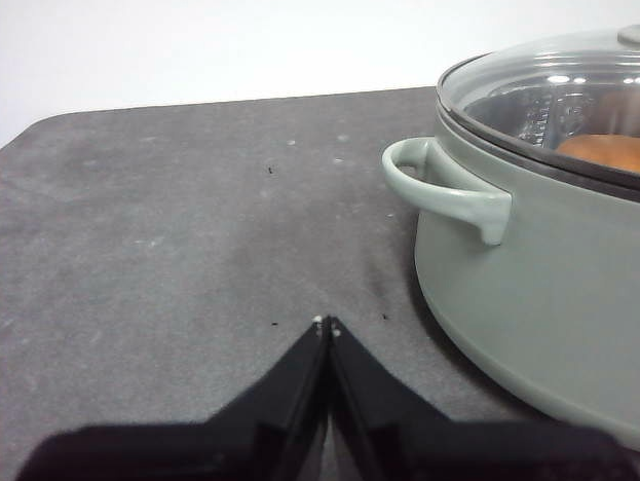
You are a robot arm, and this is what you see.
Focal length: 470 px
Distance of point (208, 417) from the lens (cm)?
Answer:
~25.2 centimetres
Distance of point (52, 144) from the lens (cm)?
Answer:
~61.7 centimetres
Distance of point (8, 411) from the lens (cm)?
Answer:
~26.3 centimetres
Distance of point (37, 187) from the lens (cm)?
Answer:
~50.8 centimetres
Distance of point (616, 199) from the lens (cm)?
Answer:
~15.9 centimetres
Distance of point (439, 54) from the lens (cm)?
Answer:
~73.6 centimetres
